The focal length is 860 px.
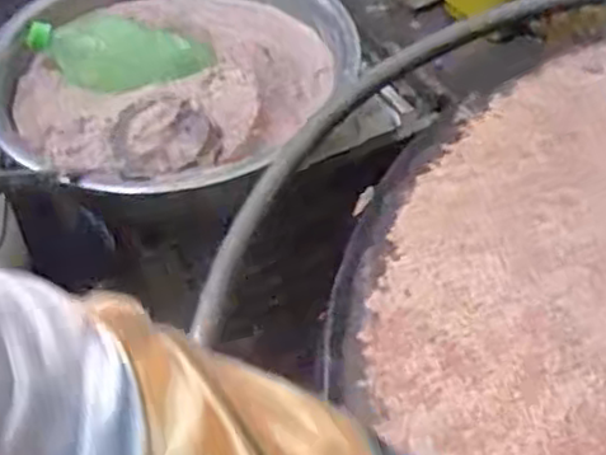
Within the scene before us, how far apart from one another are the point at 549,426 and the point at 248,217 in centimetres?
26.3

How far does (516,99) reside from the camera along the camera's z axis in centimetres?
62.3

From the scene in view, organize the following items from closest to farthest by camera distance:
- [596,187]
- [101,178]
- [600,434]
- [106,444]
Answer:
[106,444], [600,434], [596,187], [101,178]

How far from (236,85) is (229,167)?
0.20 meters

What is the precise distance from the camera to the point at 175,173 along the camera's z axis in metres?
0.88

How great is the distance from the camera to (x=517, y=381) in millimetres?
481

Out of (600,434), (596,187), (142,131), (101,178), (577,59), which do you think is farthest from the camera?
(142,131)

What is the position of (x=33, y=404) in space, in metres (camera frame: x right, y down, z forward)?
(-0.073, 0.048, 0.230)

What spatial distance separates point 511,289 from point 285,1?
26.32 inches

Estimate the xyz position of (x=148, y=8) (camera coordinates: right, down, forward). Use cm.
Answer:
(-19.8, -27.9, 109.2)

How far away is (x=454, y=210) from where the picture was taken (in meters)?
0.57

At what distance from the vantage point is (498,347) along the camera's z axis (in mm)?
497

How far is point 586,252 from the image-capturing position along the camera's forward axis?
53.7cm

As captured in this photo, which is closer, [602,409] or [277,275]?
[602,409]

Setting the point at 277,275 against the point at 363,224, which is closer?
the point at 363,224

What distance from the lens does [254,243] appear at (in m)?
1.07

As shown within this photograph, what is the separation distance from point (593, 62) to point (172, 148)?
17.66 inches

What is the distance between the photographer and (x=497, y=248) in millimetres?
545

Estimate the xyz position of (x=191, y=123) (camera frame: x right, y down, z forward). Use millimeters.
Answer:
(-122, -113, 934)

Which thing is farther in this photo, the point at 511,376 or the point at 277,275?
the point at 277,275

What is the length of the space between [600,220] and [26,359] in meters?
0.42

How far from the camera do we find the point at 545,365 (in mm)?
487

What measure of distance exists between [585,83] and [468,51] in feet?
1.55
